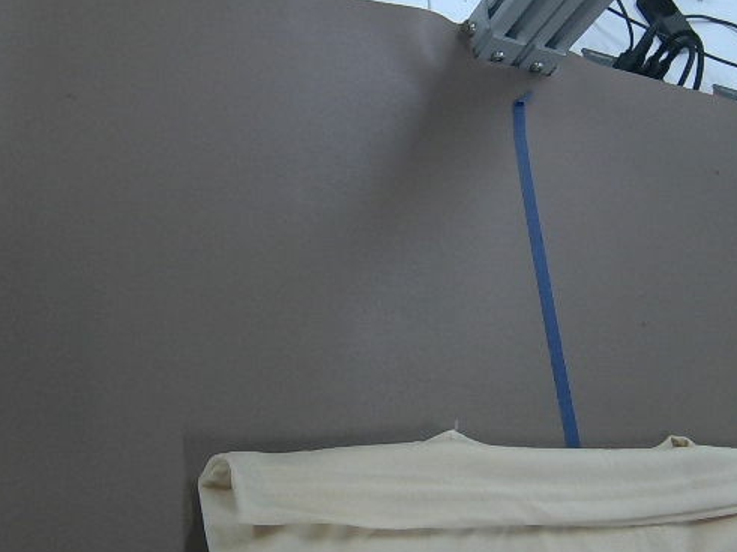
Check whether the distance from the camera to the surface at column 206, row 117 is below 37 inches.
yes

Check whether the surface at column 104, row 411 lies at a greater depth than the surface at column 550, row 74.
no

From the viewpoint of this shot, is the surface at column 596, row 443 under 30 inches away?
yes

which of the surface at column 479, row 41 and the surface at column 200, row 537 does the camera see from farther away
the surface at column 479, row 41

